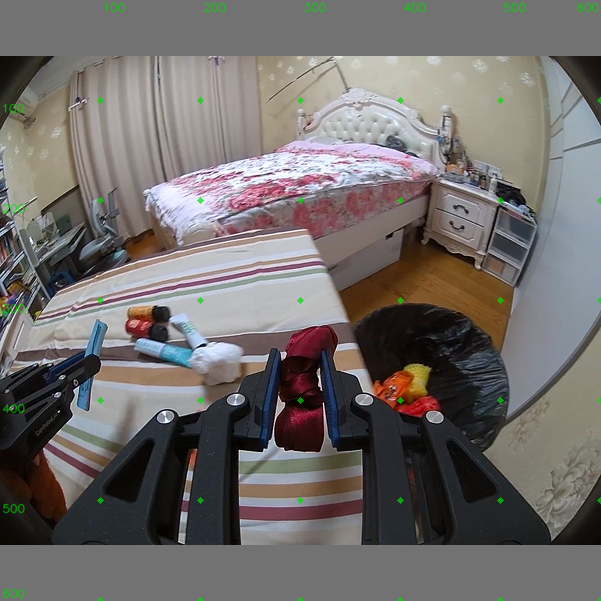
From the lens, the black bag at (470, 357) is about 29.7cm away.
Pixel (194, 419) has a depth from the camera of 6.9cm.
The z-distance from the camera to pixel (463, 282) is 126.8cm.
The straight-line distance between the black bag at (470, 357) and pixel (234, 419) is 37.9cm.
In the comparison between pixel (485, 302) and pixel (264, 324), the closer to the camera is pixel (264, 324).
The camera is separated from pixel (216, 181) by 98.7cm.
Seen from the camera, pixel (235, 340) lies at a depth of 24.4cm.
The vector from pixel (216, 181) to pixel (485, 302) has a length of 168.8cm.
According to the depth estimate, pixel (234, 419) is 7.1cm from the camera.
